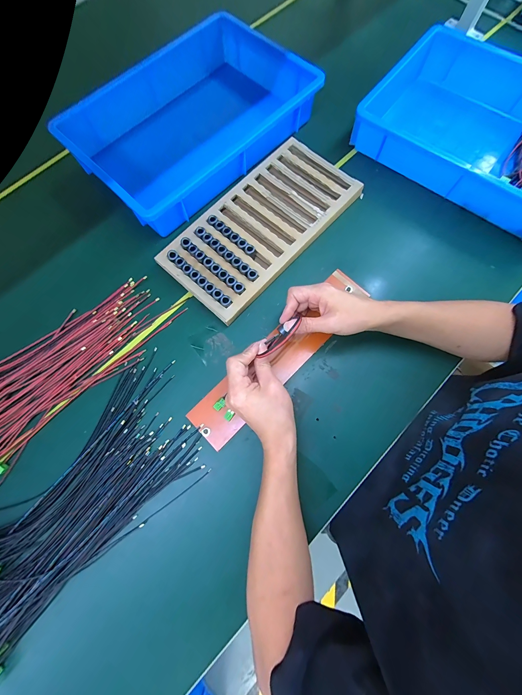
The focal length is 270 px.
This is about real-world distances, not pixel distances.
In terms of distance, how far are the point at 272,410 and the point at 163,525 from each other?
0.229m

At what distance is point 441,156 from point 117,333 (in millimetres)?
593

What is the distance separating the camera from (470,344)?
1.229 feet

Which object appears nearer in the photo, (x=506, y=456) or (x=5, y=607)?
(x=506, y=456)

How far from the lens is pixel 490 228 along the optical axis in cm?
47.2

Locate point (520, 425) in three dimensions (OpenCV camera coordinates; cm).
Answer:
(22.8, 6.8, 24.2)

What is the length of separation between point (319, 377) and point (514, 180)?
491 millimetres

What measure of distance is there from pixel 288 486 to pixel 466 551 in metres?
0.169

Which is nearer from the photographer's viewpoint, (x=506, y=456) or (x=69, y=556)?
(x=506, y=456)

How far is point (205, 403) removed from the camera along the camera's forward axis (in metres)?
0.403

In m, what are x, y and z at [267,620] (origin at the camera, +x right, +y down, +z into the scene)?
(0.006, 0.278, 0.283)

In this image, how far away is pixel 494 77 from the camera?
477 mm

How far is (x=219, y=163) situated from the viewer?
50.2cm

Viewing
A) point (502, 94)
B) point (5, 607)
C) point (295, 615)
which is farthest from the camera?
point (502, 94)

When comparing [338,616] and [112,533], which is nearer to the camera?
[338,616]

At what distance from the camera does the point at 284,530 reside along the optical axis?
0.311 metres

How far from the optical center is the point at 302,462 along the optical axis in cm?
38.6

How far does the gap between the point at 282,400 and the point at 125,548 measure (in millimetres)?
294

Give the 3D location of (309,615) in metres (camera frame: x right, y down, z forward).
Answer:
(0.049, 0.275, 0.287)

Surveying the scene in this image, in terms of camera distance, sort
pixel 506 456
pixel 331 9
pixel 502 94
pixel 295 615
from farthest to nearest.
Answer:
1. pixel 331 9
2. pixel 502 94
3. pixel 295 615
4. pixel 506 456

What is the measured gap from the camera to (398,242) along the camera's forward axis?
1.595 feet

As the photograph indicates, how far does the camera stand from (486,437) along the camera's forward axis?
261mm

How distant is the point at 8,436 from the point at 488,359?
0.703 m
